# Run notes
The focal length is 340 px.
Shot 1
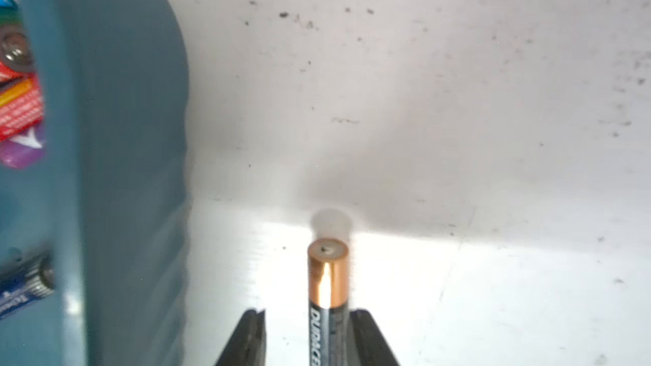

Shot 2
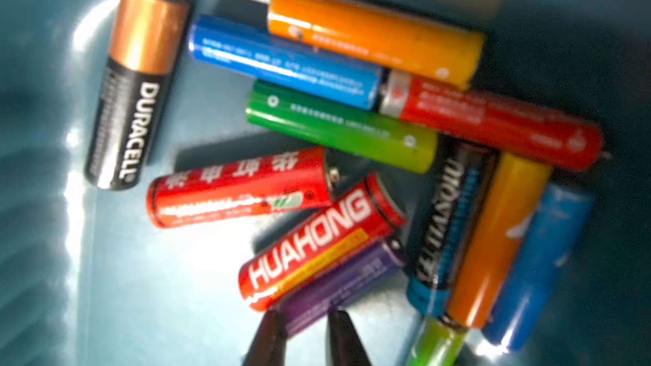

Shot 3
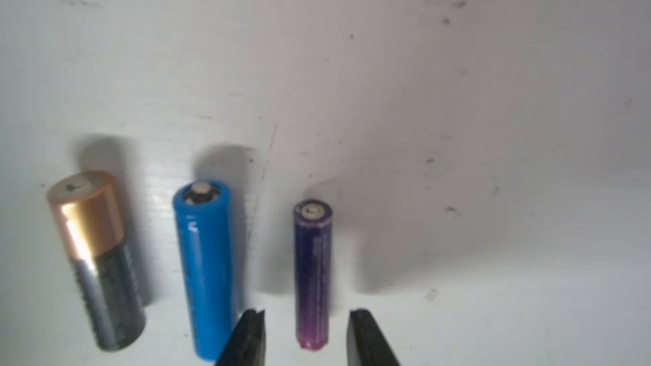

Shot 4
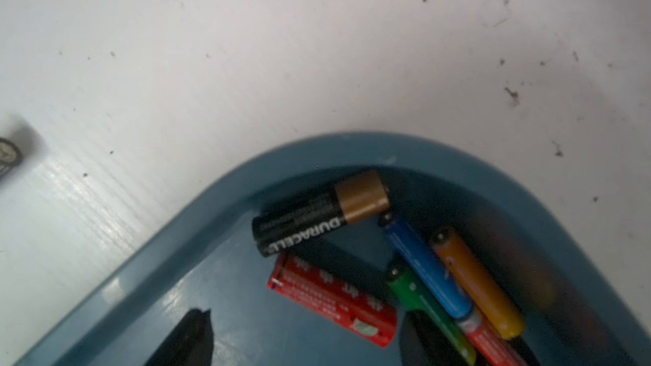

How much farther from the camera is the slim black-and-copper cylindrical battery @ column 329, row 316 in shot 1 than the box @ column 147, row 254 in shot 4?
1.7 inches
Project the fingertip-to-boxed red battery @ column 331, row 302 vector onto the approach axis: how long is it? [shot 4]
About 0.8 inches
